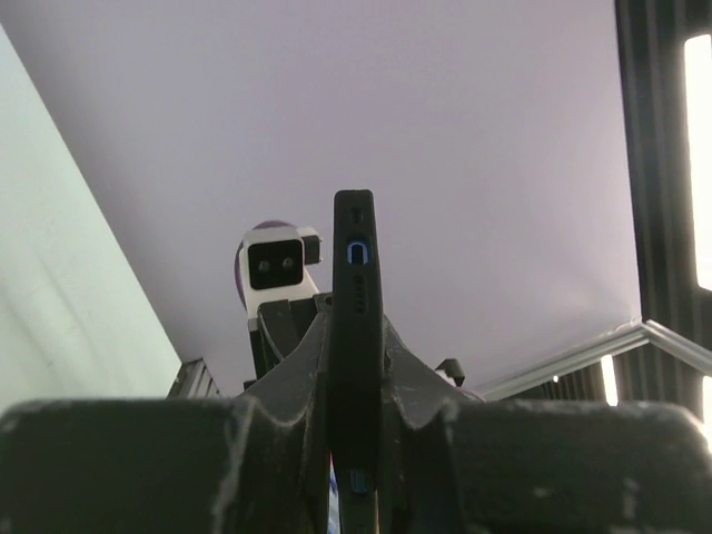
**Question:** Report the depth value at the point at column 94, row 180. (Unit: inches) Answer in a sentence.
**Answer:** From the viewpoint of this photo, the point at column 94, row 180 is 27.6 inches away.

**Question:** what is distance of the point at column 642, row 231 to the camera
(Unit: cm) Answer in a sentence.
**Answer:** The distance between the lens and the point at column 642, row 231 is 238.5 centimeters.

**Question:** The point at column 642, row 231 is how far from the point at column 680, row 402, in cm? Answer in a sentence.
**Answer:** The distance from the point at column 680, row 402 to the point at column 642, row 231 is 103.4 centimeters.

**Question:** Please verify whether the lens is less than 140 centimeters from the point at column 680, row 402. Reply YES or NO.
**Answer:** NO

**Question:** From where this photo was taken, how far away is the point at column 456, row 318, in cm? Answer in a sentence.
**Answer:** The point at column 456, row 318 lies at roughly 89.4 centimeters from the camera.

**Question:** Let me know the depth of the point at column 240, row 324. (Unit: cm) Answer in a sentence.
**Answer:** The point at column 240, row 324 appears at a camera distance of 82.4 centimeters.

